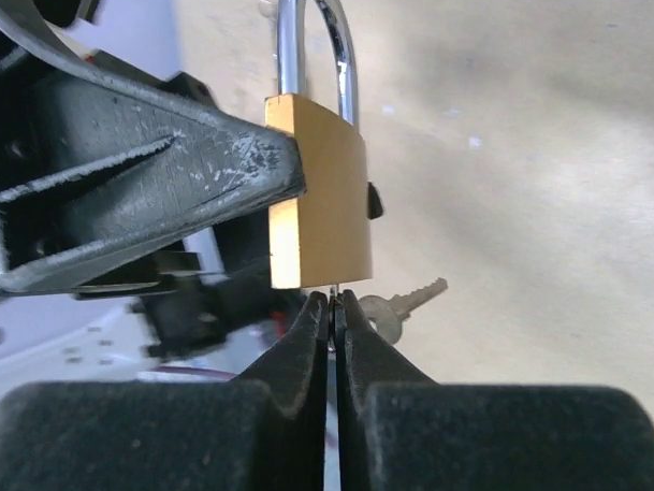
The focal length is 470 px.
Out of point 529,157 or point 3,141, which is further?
point 529,157

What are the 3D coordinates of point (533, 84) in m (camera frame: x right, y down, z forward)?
(0.092, -0.072, 0.205)

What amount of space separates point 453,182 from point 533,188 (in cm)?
5.1

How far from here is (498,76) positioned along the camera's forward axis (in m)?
0.22

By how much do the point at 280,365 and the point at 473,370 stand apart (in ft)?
0.79

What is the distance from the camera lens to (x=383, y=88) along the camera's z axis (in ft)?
0.95

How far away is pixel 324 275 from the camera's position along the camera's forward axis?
12.2cm

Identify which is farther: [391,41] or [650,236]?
[391,41]

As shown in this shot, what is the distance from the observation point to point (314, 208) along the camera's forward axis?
0.12 m

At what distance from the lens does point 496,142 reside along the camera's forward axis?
0.755ft

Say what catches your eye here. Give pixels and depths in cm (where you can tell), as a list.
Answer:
- padlock [319, 201]: 12.2 cm
- spare key [407, 300]

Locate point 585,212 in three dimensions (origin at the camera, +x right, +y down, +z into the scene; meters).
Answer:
(0.114, -0.015, 0.201)

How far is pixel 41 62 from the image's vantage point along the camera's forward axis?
0.416 feet

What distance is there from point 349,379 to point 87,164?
0.09 m

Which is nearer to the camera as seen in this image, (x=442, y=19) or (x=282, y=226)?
(x=282, y=226)

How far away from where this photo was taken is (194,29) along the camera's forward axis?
0.52 metres

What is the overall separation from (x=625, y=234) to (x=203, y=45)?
1.538 ft

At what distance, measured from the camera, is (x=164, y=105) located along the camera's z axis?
0.383ft
